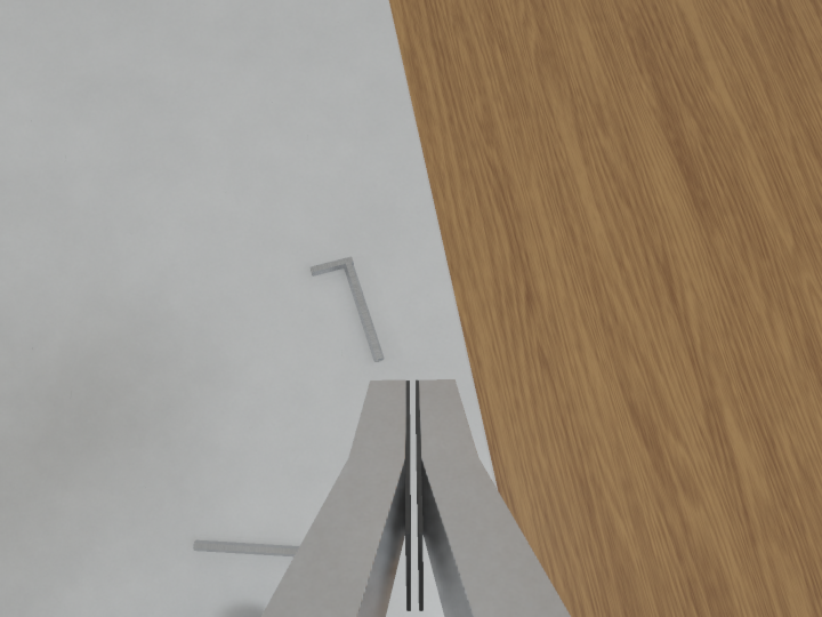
Which is in closer range of the fingertips, the spot at column 43, row 518 or the driver bit? Format: JSON -> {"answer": "driver bit"}
How far are the pincers' tips from the hex key (centimetres)? Format: JSON -> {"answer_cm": 30.5}
gripper has to go right for the spot at column 306, row 182? Format: JSON -> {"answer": false}
Which side of the fingers is the spot at column 160, row 298 on, and how far over (centimetres)? Format: JSON Use signs: + is left. -> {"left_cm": 17.0}
Project the fingertip-to-spot at column 160, row 298 vector onto the approach axis: how long is it (centimetres)? Format: JSON -> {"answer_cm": 27.7}
